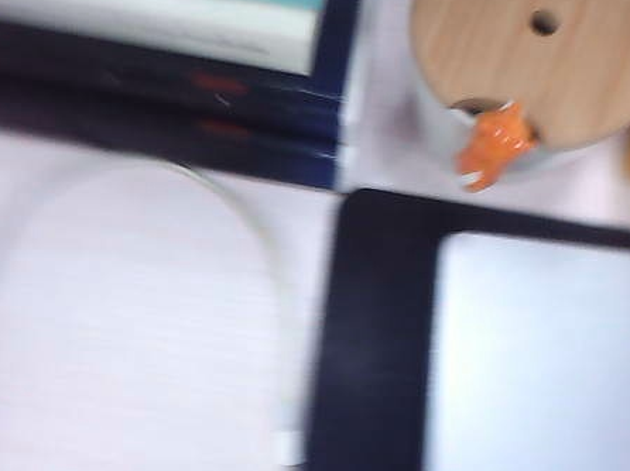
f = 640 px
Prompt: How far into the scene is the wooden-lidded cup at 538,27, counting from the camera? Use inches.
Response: Approximately 10.4 inches.

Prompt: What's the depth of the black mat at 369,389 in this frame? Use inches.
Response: Its depth is about 11.4 inches.

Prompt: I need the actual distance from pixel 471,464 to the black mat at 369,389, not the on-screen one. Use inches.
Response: Approximately 2.1 inches.

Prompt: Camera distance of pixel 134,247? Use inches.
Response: Depth: 12.0 inches.

